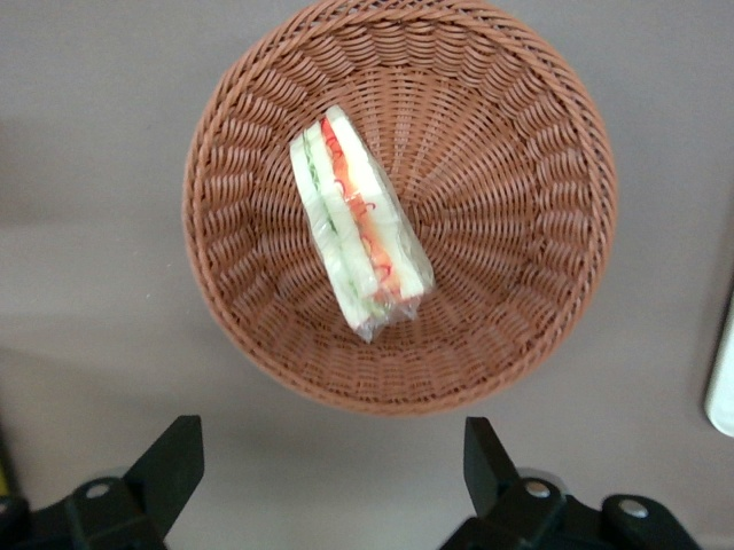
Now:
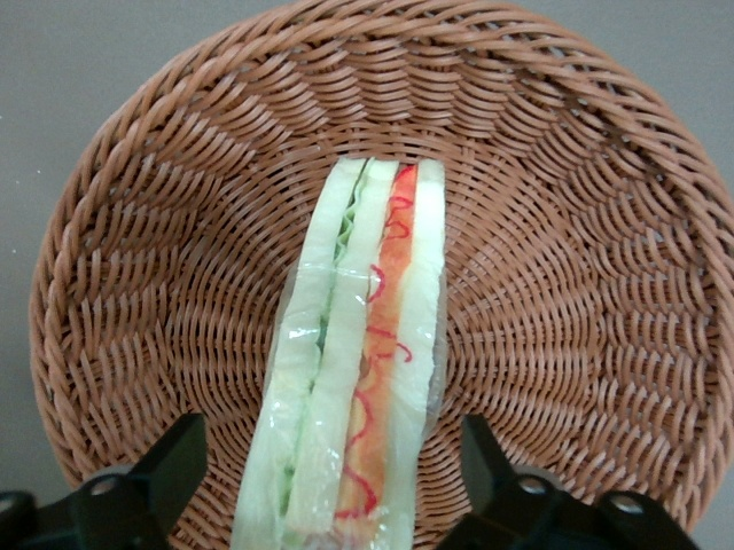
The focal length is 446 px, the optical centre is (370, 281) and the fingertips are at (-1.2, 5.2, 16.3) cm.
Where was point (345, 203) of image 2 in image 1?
[306, 162]
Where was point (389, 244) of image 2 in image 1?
[335, 164]
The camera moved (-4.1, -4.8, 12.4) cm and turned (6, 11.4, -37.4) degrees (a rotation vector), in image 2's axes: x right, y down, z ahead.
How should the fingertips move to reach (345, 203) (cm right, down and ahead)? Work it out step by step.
Same point in image 1: (306, 162)
Lens distortion: small
With the camera's turn undone = (306, 162) rotated by (-6, -11.4, 37.4) degrees = (294, 163)
Shift in x = 294 − 345 = -51 px
Pixels from centre = 294 − 370 = -76 px
Depth = (focal length × move right − pixels from centre × move ahead) / shift = (446 × (-4.1) − (-76) × 12.4) / (-51) = (-1828.6 − (-942.4)) / (-51) = -886.2 / (-51) = 17.4 cm
Right of the camera = (x − centre x) × depth / focal length = (345 − 370) × 17.4 / 446 = -1.0 cm
Down from the camera = (y − centre y) × depth / focal length = (203 − 281) × 17.4 / 446 = -3.0 cm
Offset = (right, down, depth) − fingertips = (-1.0, -3.0, 17.4) − (-1.2, 5.2, 16.3) = (0.2, -8.2, 1.1) cm
Would the fingertips close on that exact spot? no
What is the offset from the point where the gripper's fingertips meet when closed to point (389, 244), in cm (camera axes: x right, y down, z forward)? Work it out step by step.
Same point in image 1: (335, 164)
Lens distortion: small
With the camera's turn undone = (335, 164) rotated by (-6, -11.4, 37.4) degrees = (316, 183)
Shift in x = 316 − 389 = -73 px
Pixels from centre = 316 − 370 = -54 px
Depth = (focal length × move right − pixels from centre × move ahead) / shift = (446 × (-4.1) − (-54) × 12.4) / (-73) = (-1828.6 − (-669.6)) / (-73) = -1159 / (-73) = 15.9 cm
Right of the camera = (x − centre x) × depth / focal length = (389 − 370) × 15.9 / 446 = 0.7 cm
Down from the camera = (y − centre y) × depth / focal length = (244 − 281) × 15.9 / 446 = -1.3 cm
Offset = (right, down, depth) − fingertips = (0.7, -1.3, 15.9) − (-1.2, 5.2, 16.3) = (1.9, -6.5, -0.4) cm
Would the fingertips close on that exact spot? no
